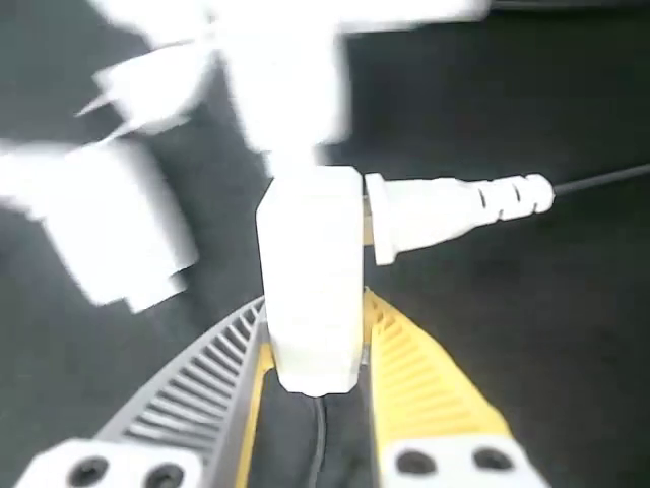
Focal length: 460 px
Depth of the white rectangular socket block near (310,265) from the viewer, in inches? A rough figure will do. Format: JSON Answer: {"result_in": 4}
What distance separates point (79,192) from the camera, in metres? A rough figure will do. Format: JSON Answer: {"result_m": 0.15}
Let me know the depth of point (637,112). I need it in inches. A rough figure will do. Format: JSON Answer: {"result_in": 5}
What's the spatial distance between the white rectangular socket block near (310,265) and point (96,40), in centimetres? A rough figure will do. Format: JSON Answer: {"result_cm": 13}
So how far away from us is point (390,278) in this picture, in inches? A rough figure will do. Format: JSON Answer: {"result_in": 6}
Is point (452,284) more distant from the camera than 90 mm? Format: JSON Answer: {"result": true}
